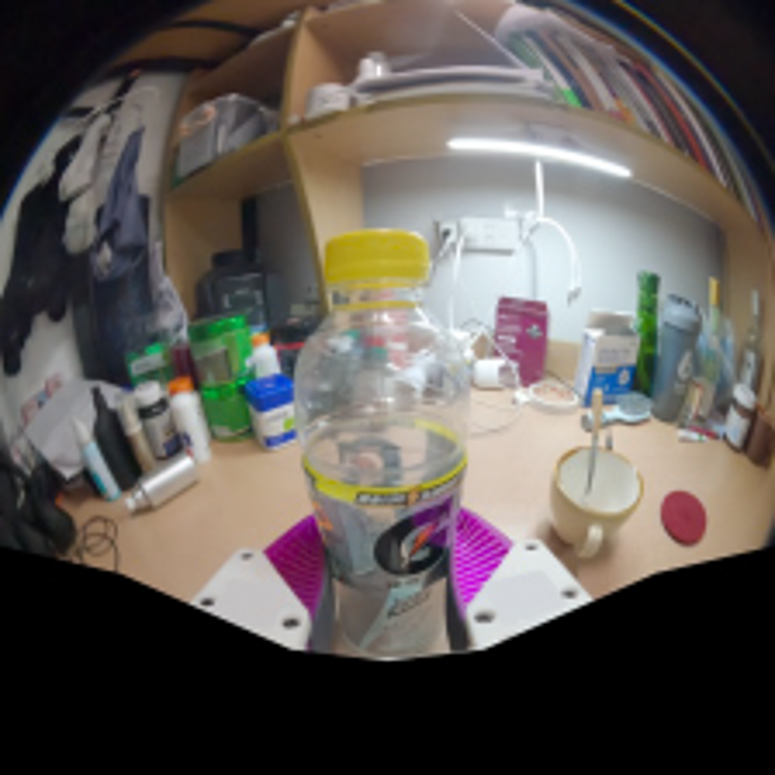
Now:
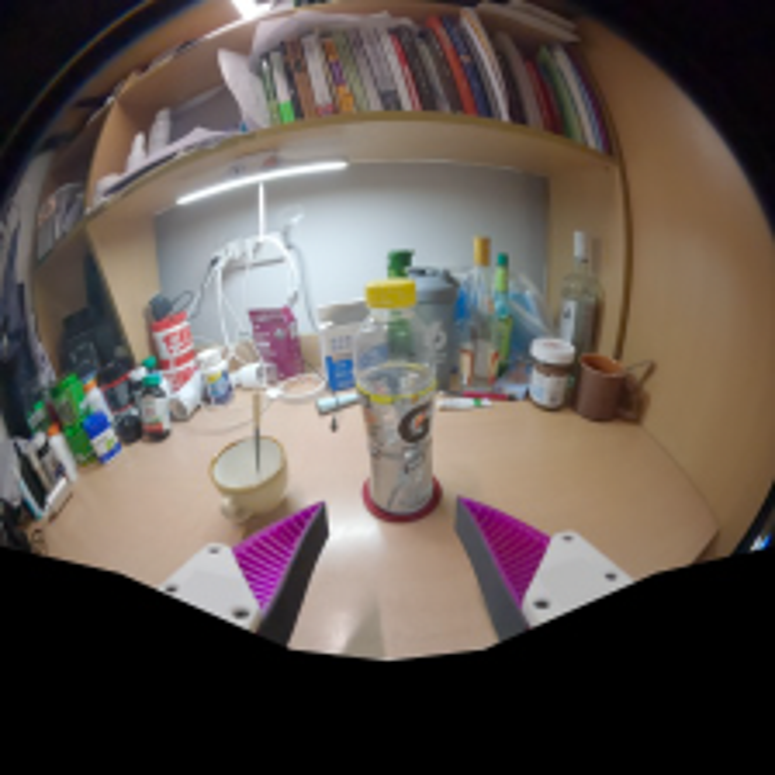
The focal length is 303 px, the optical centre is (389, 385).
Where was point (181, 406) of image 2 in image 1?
[411, 392]
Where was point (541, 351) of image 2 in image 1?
[741, 395]
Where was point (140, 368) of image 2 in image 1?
[344, 334]
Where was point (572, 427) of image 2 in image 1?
[748, 466]
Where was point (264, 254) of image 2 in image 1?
[492, 241]
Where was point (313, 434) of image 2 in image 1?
hidden
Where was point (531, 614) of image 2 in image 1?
on the gripper
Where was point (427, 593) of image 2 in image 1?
out of view
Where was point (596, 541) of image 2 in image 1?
out of view
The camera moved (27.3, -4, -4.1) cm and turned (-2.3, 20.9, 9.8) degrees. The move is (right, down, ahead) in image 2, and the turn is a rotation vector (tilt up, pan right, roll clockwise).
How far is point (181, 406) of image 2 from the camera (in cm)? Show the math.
In image 1: (411, 392)
Lens distortion: too large to triangulate
Depth by eye ≈ 49.4 cm
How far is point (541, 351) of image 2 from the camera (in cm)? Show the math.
In image 1: (741, 395)
Lens distortion: too large to triangulate
Depth by eye ≈ 46.0 cm
